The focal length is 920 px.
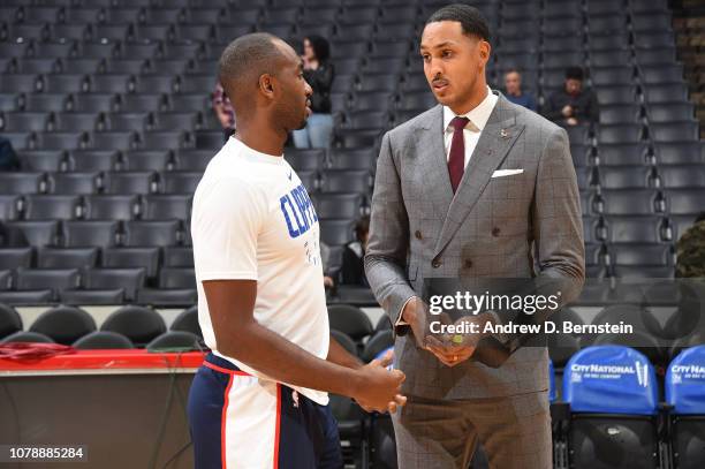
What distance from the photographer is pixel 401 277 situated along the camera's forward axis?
2363mm

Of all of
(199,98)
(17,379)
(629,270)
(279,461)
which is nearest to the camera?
(279,461)

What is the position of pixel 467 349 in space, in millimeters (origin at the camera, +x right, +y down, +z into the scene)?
(266, 267, 2143)

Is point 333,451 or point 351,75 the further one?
point 351,75

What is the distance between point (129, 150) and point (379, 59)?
3444 mm

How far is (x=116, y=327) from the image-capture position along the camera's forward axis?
6195 mm

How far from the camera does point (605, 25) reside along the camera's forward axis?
38.5 ft

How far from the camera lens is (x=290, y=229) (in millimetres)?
2182

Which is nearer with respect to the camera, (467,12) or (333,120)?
(467,12)

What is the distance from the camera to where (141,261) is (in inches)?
311

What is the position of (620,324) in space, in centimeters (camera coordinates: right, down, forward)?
(68, 23, 233)

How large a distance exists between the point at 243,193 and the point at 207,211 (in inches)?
3.6

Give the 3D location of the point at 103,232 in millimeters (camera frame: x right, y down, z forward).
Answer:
(-2255, -21, 8344)

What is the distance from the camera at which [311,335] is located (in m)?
2.26

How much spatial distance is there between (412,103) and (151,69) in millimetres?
3573

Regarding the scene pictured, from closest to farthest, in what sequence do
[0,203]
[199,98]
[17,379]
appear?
[17,379], [0,203], [199,98]

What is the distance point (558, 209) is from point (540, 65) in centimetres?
920

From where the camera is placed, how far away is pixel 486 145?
233 cm

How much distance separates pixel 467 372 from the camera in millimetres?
2268

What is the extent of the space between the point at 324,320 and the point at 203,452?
1.43 feet

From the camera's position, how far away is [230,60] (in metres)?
2.22

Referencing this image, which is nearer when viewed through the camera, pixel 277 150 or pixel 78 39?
pixel 277 150

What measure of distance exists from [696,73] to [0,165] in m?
8.42
